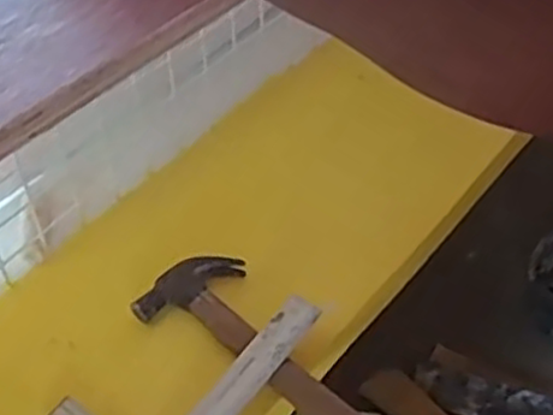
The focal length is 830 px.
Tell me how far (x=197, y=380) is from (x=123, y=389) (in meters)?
0.079

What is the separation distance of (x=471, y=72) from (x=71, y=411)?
1.949 ft

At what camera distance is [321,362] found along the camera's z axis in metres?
0.952

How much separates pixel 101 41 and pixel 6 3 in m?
0.057

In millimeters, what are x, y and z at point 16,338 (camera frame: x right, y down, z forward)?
(-276, 138, 885)

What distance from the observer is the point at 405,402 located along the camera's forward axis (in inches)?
62.27

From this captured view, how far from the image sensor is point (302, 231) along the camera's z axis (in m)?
1.232

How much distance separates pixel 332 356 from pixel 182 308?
0.597ft

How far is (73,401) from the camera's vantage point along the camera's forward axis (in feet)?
2.729

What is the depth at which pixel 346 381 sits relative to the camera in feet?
5.498

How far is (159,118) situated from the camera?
3.644ft

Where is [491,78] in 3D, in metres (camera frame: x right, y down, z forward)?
(0.097, -0.059, 0.374)

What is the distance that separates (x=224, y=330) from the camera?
2.884 feet

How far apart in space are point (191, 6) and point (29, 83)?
84 millimetres

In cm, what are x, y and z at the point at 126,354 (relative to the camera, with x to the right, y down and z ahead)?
(-16.1, 15.7, 89.8)

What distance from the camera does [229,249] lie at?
122.8 centimetres

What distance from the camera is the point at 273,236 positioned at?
123.3 cm

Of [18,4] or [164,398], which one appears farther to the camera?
[164,398]

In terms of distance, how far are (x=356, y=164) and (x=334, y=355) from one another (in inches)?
12.99
